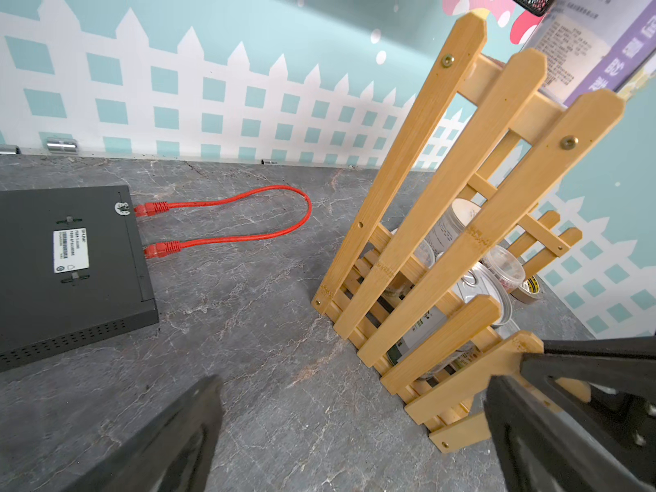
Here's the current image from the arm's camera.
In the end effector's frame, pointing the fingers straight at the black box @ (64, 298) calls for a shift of 23.1 cm to the left and 5.2 cm down.
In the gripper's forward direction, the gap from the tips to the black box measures 11.5 cm.
